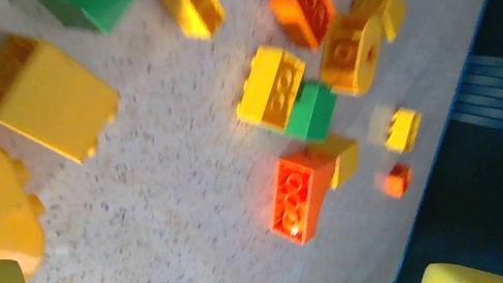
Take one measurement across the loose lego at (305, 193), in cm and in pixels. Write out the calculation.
Real size: about 4.1 cm
Edge pixels: (275, 184), (324, 199)
Size in the image = sqrt((324 - 275)^2 + (199 - 184)^2) = 51 px
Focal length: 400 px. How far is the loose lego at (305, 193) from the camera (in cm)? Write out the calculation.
Depth = focal length * real size / size in the image = 400 * 4.1 / 51 = 32.2 cm
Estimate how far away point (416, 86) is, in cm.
53.5
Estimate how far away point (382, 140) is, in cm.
48.9
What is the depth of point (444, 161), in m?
0.734
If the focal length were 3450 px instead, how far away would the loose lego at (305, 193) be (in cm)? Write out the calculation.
Depth = focal length * real size / size in the image = 3450 * 4.1 / 51 = 277.4 cm
